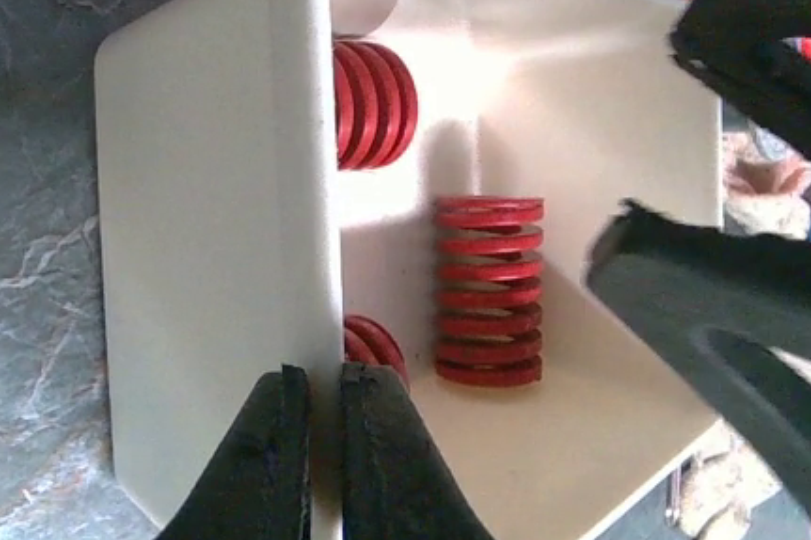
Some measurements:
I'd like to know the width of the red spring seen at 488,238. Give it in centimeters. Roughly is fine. 3 cm.
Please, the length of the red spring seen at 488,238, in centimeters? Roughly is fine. 5 cm.
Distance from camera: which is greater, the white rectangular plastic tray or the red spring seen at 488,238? The red spring.
